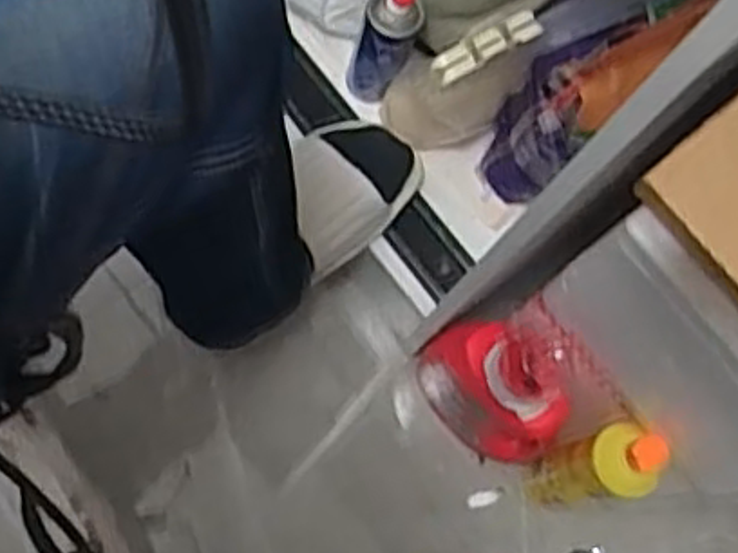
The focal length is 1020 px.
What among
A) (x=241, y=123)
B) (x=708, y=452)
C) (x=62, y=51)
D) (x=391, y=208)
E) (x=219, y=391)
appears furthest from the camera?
(x=219, y=391)

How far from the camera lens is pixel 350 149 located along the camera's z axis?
3.073 ft

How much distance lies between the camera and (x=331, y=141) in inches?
36.87

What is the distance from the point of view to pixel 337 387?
1.076m

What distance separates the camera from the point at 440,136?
0.975 meters

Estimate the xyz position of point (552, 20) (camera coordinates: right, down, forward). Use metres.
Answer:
(0.151, -0.212, 0.853)

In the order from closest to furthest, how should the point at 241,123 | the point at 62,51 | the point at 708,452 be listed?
1. the point at 62,51
2. the point at 241,123
3. the point at 708,452

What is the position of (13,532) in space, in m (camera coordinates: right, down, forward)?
(-0.189, 0.136, 0.534)

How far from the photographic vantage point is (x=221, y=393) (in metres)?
1.046

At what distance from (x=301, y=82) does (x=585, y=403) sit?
0.388m

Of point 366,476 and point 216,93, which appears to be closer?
point 216,93

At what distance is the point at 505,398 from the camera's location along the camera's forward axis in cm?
86.8

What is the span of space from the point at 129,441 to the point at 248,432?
14.4 centimetres

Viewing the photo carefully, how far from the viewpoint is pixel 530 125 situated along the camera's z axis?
34.98 inches

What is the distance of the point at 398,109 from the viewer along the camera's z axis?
37.89 inches

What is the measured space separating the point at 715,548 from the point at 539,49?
0.541m

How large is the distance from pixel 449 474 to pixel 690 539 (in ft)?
0.808

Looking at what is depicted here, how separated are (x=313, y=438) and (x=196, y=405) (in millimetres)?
130

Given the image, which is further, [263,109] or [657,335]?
[657,335]

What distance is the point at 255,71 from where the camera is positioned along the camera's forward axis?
1.574 feet

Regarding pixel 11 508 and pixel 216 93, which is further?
pixel 11 508

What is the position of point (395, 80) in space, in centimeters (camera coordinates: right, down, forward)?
(2.4, -18.3, 95.2)

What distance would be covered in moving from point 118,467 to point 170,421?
84 mm
